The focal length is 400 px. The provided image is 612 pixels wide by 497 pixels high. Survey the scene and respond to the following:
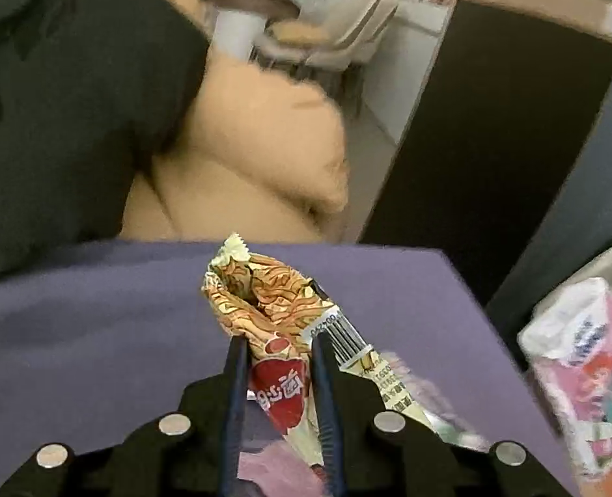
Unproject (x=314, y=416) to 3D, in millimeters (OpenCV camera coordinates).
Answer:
(3, 53, 119)

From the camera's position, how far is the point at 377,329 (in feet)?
1.115

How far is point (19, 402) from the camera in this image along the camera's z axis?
0.198m

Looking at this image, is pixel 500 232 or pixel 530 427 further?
pixel 500 232

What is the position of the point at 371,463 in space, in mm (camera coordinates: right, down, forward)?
(14, 42, 70)

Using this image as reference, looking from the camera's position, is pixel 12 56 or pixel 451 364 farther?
pixel 12 56

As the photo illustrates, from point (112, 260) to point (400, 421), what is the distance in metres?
0.309

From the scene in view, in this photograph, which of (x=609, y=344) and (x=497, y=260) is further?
(x=497, y=260)

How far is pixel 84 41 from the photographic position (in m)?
0.417

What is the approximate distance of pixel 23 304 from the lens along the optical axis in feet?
0.837

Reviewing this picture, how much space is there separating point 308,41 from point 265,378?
206.7 cm

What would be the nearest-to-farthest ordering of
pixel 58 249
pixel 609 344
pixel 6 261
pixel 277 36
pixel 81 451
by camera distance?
pixel 609 344, pixel 81 451, pixel 6 261, pixel 58 249, pixel 277 36

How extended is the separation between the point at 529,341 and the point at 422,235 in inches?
21.85

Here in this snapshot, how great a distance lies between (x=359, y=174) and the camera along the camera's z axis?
2.031m

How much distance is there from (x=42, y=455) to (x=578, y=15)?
1.936ft

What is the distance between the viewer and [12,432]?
0.180m

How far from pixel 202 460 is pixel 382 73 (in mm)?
3076

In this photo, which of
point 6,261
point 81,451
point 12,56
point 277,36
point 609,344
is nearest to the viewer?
point 609,344

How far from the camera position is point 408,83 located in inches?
96.58

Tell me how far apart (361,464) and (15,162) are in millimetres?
352

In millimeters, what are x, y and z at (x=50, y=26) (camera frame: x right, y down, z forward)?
(-349, -315, 410)

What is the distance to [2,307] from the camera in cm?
24.5

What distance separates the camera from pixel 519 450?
0.220 ft
